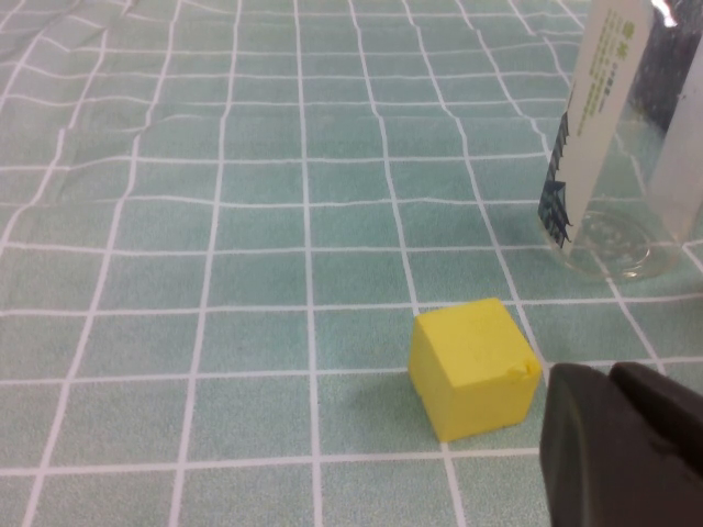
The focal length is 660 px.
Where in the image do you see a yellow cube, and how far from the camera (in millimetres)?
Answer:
(472, 368), 227 mm
